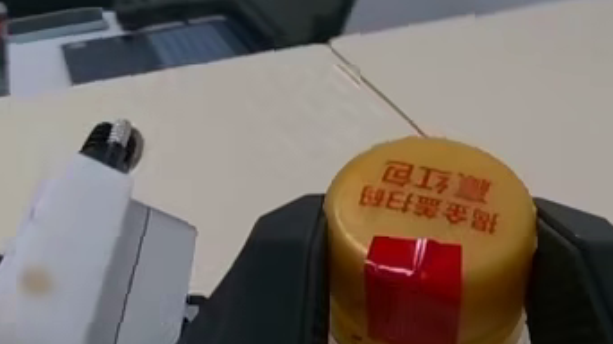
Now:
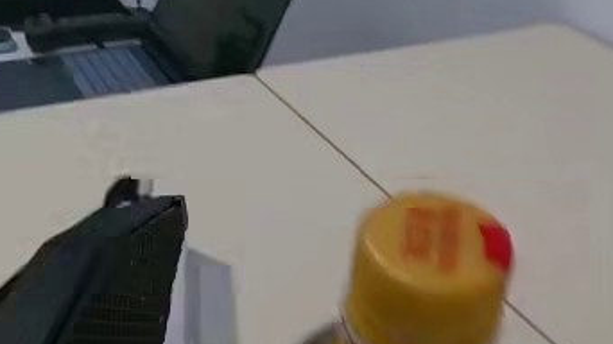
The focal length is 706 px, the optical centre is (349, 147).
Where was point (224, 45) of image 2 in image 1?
[306, 19]
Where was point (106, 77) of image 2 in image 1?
[189, 52]
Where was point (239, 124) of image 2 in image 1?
[303, 92]
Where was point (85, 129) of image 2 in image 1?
[149, 97]
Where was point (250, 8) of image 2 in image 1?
out of view
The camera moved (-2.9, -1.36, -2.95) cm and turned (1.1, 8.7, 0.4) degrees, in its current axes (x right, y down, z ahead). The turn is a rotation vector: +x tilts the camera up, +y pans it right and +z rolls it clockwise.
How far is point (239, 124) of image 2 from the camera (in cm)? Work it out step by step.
Match in image 1: (303, 92)
Lens distortion: small
With the camera's turn undone = (303, 92) rotated by (-1.1, -8.7, -0.4) degrees = (193, 105)
Disparity in x = 193 - 239 = -46 px
Pixels from centre = 193 - 349 = -156 px
Depth = (focal length * move right - pixels from centre * move ahead) / disparity = (706 * (-2.9) - (-156) * (-2.95)) / (-46) = (-2047.4 - 460.2) / (-46) = -2507.6 / (-46) = 54.5 cm
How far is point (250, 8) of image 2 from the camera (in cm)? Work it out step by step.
Match in image 1: out of view, so can't triangulate
Depth by eye ~ 85.0 cm
